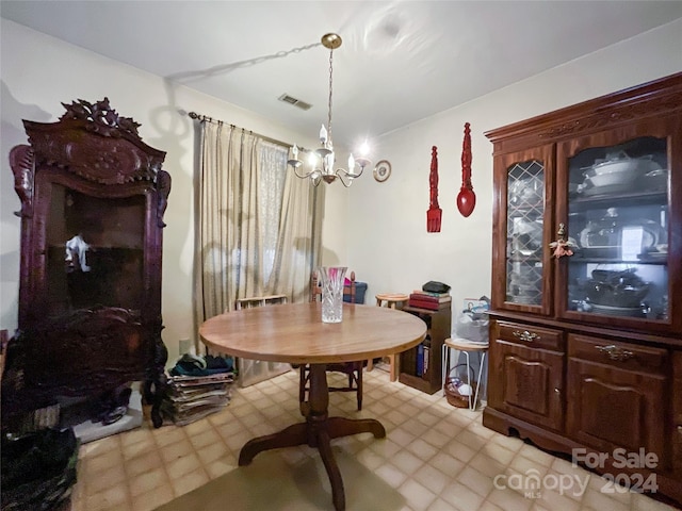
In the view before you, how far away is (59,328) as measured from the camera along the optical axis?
1567 millimetres

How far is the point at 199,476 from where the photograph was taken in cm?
145

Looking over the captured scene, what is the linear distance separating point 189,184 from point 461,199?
2.38m

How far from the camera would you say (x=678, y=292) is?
1318mm

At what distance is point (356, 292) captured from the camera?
3.26 meters

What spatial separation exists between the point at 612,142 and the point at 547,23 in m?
0.79

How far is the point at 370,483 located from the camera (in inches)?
55.3

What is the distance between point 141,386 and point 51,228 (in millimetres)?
1267

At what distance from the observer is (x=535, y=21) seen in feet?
5.26

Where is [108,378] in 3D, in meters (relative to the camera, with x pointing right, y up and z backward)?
(-1.42, -0.75, -1.69)

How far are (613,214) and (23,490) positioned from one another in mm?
3205

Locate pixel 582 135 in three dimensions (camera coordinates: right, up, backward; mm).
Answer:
(1387, 689, -1599)

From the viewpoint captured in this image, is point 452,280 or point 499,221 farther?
point 452,280

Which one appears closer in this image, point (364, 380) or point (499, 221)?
point (499, 221)

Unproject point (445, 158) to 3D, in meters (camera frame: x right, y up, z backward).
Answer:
(0.99, 0.92, -2.63)

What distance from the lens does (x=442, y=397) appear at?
7.68 ft

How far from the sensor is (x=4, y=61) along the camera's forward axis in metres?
1.67

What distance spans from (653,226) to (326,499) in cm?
217

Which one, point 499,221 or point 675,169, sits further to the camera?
point 499,221

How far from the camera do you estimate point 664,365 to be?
4.37 ft

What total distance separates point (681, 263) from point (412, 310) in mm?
1613

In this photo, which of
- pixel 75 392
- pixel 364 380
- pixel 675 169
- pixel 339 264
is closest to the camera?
pixel 675 169

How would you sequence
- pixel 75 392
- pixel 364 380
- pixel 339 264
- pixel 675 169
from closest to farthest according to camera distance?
1. pixel 675 169
2. pixel 75 392
3. pixel 364 380
4. pixel 339 264
